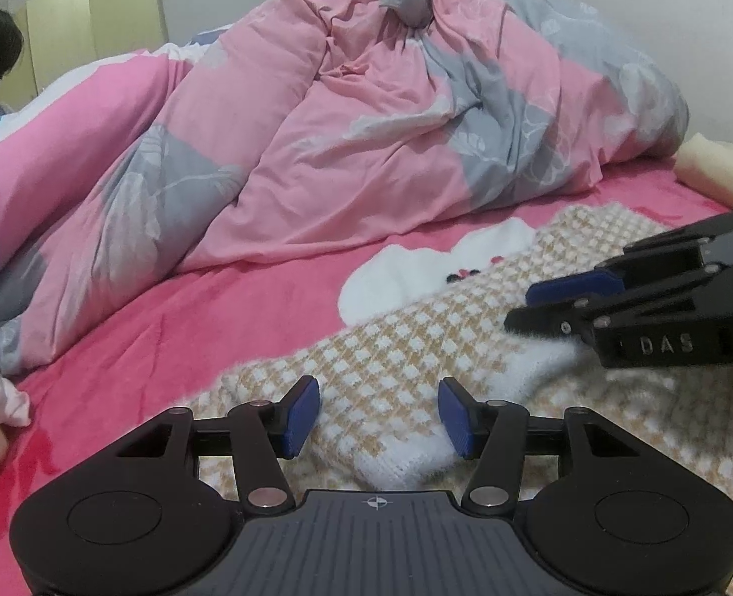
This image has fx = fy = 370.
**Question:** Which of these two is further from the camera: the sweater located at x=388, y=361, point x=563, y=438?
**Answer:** the sweater located at x=388, y=361

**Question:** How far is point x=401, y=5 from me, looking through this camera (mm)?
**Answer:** ~416 mm

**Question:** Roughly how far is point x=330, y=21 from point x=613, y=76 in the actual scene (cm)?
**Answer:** ~40.3 cm

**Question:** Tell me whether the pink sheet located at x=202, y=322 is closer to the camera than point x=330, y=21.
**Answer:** yes

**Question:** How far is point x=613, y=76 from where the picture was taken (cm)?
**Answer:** ~35.2 cm

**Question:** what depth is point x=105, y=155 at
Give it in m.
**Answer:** ~0.320 m

